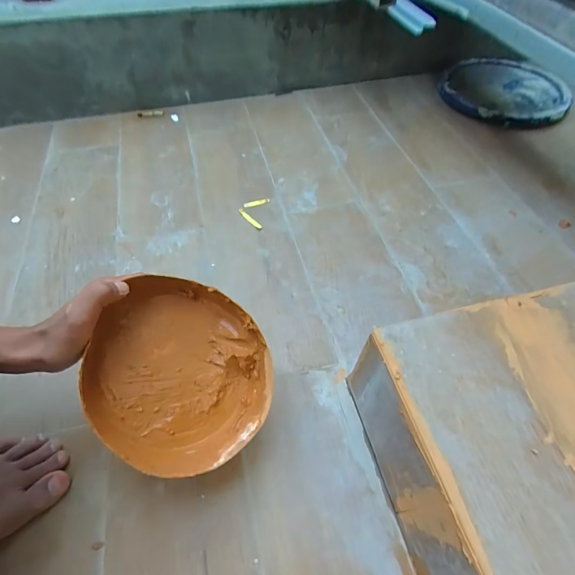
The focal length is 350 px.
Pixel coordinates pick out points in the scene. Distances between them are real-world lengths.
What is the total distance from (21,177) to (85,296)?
58.3cm

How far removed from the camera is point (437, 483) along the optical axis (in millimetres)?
273

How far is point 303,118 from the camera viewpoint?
792 millimetres

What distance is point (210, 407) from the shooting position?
1.233ft

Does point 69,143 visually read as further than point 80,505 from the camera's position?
Yes

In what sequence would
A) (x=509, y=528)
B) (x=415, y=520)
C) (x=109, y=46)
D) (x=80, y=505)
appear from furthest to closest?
(x=109, y=46), (x=80, y=505), (x=415, y=520), (x=509, y=528)

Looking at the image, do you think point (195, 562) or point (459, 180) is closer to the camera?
point (195, 562)

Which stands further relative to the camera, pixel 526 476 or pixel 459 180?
pixel 459 180

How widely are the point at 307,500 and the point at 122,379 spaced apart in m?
0.233

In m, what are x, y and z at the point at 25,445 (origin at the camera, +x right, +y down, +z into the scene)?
(-0.296, 0.178, 0.396)

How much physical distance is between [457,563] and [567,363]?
0.651ft

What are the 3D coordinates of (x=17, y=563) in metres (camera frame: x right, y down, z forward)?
(-0.268, 0.274, 0.351)

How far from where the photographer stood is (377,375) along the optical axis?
0.351 m

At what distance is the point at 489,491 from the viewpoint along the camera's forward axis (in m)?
0.265

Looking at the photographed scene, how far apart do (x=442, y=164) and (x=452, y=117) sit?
203mm

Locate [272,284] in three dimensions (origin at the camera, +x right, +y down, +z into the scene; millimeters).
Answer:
(-24, -5, 553)

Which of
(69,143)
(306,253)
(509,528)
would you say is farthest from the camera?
(69,143)

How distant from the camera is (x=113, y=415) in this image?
0.340m

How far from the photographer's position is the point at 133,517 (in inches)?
14.55

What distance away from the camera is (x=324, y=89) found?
3.034 feet

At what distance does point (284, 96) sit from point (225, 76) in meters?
0.194

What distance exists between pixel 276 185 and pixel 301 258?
0.185m

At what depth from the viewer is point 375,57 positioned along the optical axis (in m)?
0.880
